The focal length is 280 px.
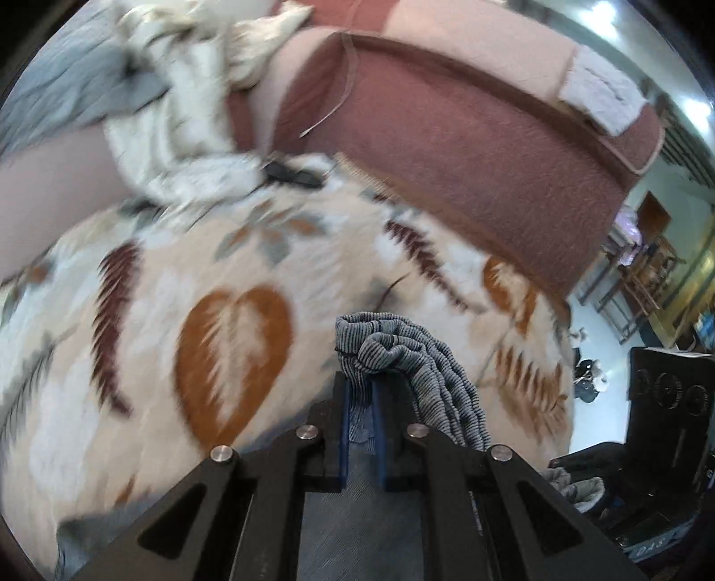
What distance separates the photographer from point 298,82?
432 mm

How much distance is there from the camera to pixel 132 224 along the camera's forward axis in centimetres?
27.2

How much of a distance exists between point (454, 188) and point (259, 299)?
17.52 inches

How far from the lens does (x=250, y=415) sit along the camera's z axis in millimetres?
185

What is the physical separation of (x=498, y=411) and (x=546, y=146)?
480mm

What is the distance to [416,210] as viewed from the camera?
469 mm

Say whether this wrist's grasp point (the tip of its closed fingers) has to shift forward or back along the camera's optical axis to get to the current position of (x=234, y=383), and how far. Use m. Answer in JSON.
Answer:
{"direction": "forward", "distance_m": 0.067}

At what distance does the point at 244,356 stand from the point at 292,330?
0.052 metres

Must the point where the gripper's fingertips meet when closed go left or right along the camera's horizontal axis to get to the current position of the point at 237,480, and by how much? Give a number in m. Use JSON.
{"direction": "left", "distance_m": 0.033}

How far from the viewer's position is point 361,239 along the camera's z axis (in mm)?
379

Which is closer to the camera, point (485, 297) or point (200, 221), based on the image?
point (200, 221)

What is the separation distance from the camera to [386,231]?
0.400 m

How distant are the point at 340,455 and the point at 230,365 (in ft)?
0.548

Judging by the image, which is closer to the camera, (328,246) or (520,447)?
(520,447)

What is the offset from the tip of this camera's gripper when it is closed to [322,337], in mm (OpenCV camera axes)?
(-31, -8, 122)

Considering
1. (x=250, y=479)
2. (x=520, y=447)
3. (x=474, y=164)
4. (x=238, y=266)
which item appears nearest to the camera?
(x=250, y=479)

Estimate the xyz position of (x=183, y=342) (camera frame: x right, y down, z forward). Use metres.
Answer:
(-0.150, 0.029, 0.203)

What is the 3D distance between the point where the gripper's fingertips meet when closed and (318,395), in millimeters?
95

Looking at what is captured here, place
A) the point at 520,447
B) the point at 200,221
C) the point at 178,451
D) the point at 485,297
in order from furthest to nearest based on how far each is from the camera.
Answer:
the point at 485,297 → the point at 200,221 → the point at 520,447 → the point at 178,451

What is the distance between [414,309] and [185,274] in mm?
260

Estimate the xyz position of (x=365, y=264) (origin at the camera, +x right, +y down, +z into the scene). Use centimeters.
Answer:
(1.2, -5.5, 34.5)

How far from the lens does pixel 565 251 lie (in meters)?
0.429

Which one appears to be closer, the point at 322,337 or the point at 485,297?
the point at 322,337

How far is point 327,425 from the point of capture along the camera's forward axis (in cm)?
8.4

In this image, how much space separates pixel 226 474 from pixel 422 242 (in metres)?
0.398

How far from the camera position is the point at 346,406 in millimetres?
96

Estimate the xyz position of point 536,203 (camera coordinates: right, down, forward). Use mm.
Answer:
(351, -205, 425)
